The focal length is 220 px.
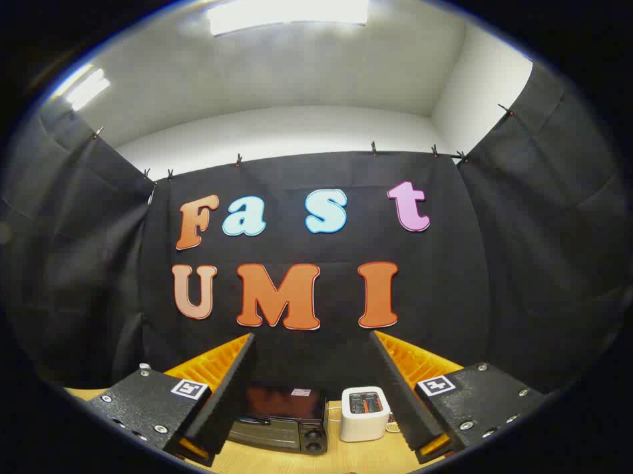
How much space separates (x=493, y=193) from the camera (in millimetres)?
843

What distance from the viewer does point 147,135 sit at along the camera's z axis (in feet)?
7.115

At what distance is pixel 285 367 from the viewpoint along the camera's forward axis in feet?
2.313

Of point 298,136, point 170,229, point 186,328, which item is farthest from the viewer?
point 298,136

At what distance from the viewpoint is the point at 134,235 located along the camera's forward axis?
0.983 meters

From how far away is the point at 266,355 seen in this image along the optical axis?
2.404ft

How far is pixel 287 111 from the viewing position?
218.7 centimetres

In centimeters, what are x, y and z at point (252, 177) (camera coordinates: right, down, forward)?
(-34.8, -38.0, 112.2)

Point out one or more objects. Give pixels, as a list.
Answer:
- black toaster oven (279, 417)

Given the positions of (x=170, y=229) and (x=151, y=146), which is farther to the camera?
(x=151, y=146)

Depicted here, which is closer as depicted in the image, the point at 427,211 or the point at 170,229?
the point at 427,211

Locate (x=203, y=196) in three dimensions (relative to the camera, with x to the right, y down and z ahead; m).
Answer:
(-0.648, -0.275, 1.117)

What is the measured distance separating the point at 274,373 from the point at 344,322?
1.235 feet

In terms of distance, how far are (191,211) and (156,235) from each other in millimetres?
279

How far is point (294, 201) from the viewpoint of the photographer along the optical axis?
3.329ft

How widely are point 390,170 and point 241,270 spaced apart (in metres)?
0.918

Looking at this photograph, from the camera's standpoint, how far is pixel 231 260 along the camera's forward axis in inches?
36.34

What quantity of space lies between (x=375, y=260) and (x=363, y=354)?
43.3 centimetres
